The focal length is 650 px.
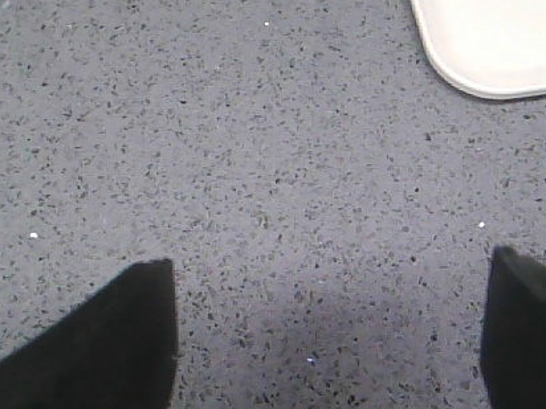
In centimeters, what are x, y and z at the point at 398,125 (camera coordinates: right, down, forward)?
(5.8, -3.7, 29.8)

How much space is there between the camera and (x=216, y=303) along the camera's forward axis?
0.267m

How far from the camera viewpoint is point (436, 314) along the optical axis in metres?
0.264

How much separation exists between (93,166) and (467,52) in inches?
7.23

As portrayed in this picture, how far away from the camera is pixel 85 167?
29.1 centimetres

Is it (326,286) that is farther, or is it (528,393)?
(326,286)

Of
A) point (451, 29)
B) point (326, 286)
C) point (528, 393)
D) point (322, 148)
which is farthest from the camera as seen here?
point (451, 29)

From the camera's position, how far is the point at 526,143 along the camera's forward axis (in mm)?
293

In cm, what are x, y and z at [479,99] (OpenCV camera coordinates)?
(9.8, -5.0, 30.2)

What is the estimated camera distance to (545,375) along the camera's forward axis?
0.313 feet

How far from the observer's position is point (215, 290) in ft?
0.882

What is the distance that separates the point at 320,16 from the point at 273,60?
0.116 ft

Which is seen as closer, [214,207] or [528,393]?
[528,393]

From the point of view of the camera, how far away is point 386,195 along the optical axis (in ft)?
0.933

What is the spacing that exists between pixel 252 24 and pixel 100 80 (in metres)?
0.077

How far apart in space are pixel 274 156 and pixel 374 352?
9.4 cm

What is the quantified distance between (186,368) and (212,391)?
1.3 centimetres

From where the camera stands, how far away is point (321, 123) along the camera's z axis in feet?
0.979

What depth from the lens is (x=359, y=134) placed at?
296 mm

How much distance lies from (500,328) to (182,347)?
0.169m

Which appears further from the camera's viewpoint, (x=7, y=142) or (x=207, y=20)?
(x=207, y=20)

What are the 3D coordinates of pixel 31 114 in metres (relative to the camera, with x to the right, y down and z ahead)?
(-0.107, -0.041, 0.302)

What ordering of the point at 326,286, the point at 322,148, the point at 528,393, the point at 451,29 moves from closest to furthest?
1. the point at 528,393
2. the point at 326,286
3. the point at 322,148
4. the point at 451,29
